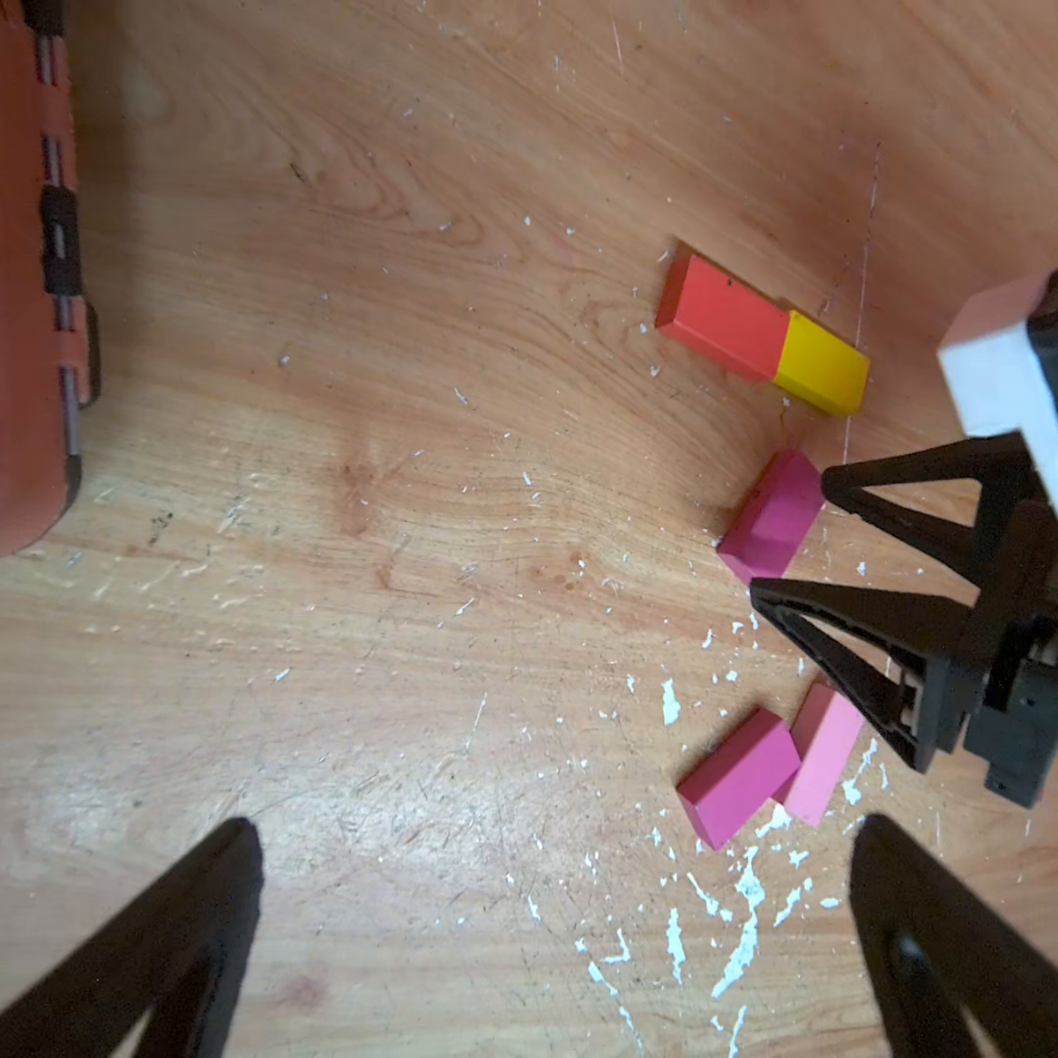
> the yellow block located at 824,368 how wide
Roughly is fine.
3 cm
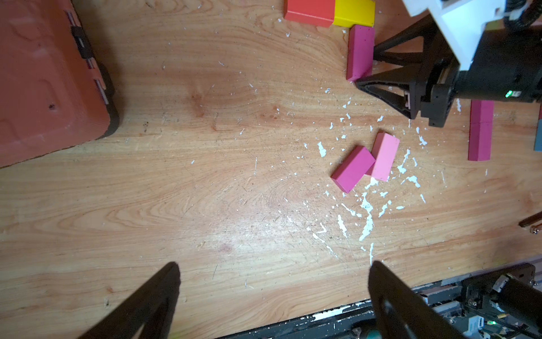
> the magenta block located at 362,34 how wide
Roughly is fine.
3 cm
